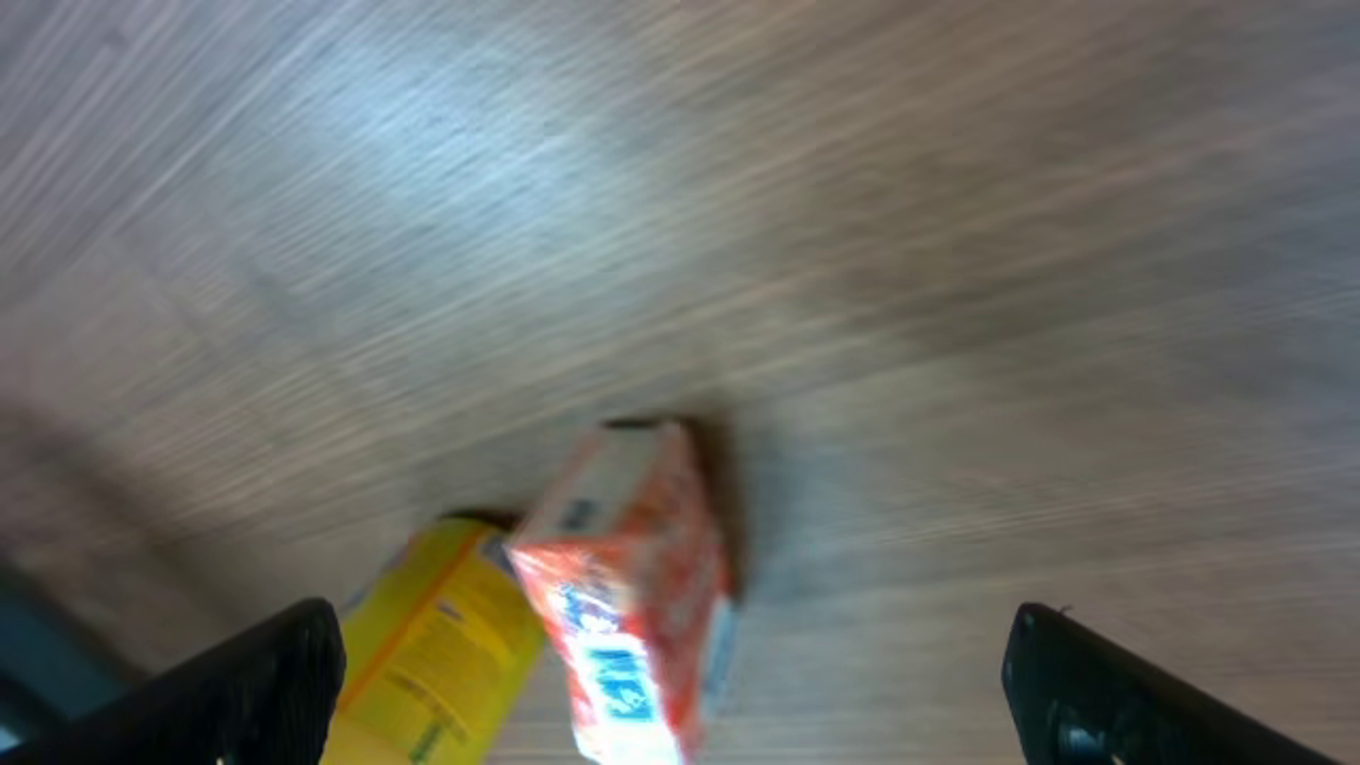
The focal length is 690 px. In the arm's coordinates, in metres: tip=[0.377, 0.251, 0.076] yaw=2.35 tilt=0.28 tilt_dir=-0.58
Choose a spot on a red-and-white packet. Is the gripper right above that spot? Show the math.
Red-and-white packet: at (617, 545)
Spot straight below the gripper: (771, 362)
Gap right in the image ≈ -0.024 m
Gap up in the image ≈ -0.024 m
Image right, in the arm's axes = (cos(yaw), sin(yaw)) = (cos(2.35), sin(2.35)) = (-0.703, 0.711)
Image up, in the arm's axes = (-sin(yaw), cos(yaw)) = (-0.711, -0.703)
Move = gap right × image right + gap up × image up = -0.024 × (-0.703, 0.711) + (-0.024) × (-0.711, -0.703) = (0.034, 0.000) m
Target = tip + move = (0.377, 0.251) + (0.034, 0.000) = (0.411, 0.251) m
Length of the move = √(0.034² + 0.000²) = 0.034 m
Lined up (within 0.02 m)? 0.034 ≥ 0.02, so no
